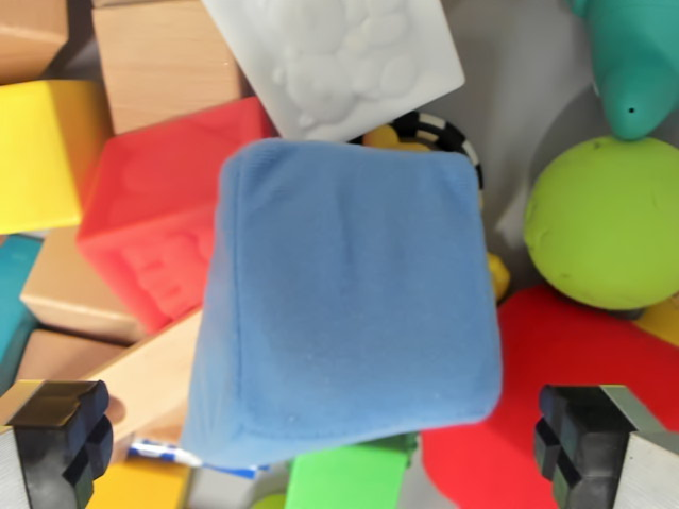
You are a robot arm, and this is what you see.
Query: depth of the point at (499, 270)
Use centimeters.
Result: Looks like 21.1 centimeters.
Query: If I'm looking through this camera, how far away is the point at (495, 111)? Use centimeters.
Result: The camera is 20.8 centimeters from the point at (495, 111).
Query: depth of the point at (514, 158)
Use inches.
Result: About 8.4 inches from the camera.
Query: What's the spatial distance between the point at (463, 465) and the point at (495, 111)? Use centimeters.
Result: roughly 13.4 centimeters
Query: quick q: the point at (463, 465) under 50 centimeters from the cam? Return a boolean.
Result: true
